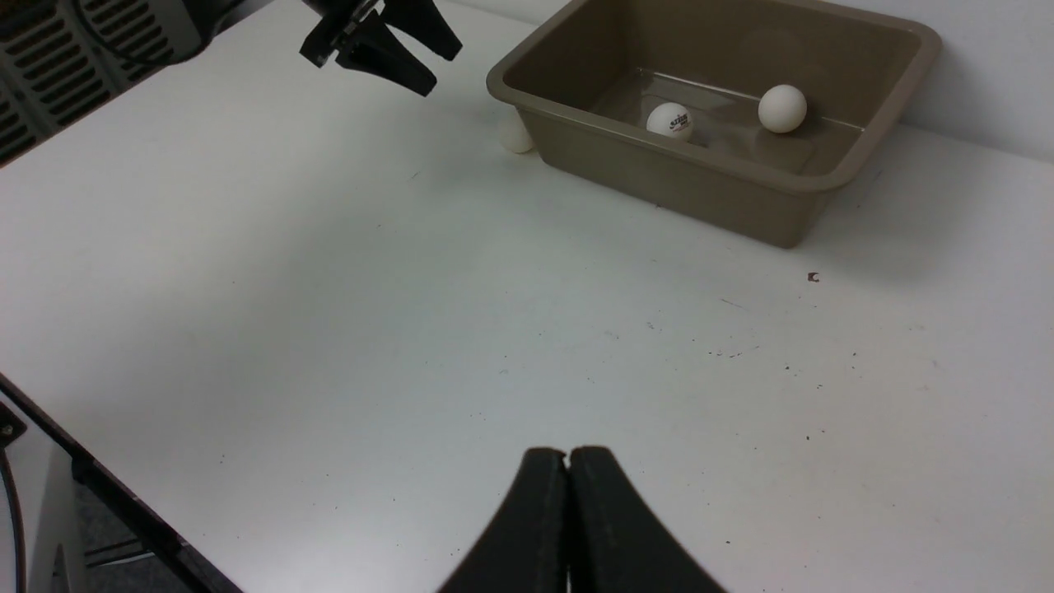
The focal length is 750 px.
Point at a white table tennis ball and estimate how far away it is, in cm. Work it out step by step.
Position in the image: (781, 108)
Edge pixels: (758, 109), (806, 109)
Apparent size = 806 - 758 = 48 px
Physical size ≈ 3.9 cm
Depth = focal length × physical size / apparent size = 750 × 3.9 / 48 = 60.9 cm
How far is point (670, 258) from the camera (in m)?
0.587
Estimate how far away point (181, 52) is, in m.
1.114
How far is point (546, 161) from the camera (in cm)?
67.4
